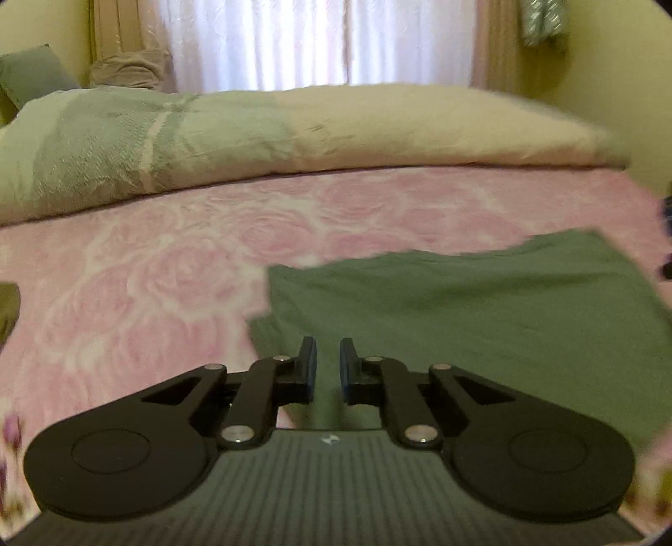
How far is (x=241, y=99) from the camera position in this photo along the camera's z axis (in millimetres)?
590

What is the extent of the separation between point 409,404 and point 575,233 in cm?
41.7

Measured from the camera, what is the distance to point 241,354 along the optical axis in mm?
228

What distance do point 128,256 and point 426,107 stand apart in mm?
585

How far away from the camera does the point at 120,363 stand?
0.700 ft

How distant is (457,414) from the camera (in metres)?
0.068

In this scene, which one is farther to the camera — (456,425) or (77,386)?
(77,386)

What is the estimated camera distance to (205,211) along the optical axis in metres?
0.415

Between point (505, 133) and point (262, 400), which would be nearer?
point (262, 400)

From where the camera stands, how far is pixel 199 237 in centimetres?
36.1

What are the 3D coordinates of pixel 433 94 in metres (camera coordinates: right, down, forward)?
(0.262, -0.471, 0.684)

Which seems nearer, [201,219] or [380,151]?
[201,219]

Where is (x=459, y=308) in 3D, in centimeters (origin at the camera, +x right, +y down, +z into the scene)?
(10.8, 2.7, 25.0)

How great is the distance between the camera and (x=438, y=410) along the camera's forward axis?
0.258 ft

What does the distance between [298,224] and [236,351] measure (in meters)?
0.193

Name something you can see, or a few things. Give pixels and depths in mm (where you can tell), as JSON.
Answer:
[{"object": "pink rose-patterned bedspread", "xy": [168, 273], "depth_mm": 307}, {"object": "green pillow", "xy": [30, 76]}, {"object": "green garment", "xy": [462, 311], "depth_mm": 246}]

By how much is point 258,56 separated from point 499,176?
1.240 meters

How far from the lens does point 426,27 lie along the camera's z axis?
1.186 m
